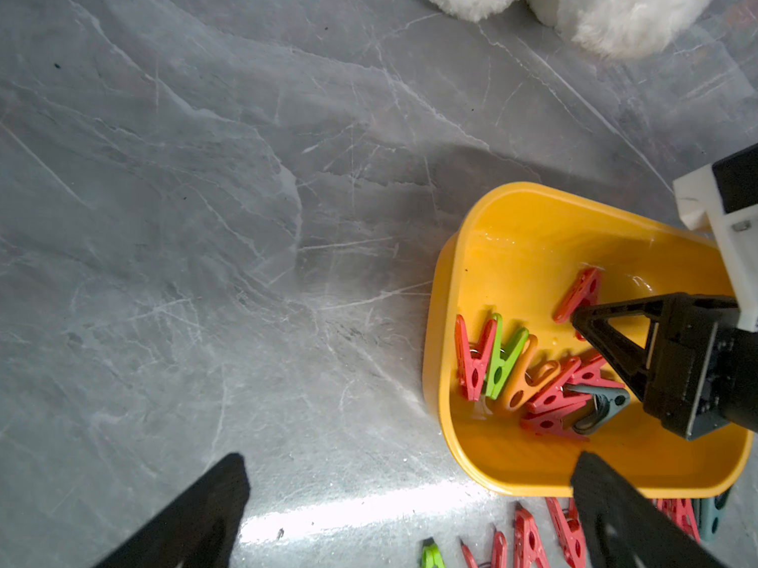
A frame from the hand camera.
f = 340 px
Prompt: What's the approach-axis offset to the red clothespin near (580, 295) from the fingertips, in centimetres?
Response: 17.2

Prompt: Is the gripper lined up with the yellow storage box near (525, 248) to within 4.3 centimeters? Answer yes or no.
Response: no

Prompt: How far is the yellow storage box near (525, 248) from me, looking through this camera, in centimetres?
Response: 26.4

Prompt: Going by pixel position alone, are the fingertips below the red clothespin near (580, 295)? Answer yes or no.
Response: yes

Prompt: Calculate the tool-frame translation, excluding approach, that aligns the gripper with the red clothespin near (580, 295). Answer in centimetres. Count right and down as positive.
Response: 13.1, 4.4

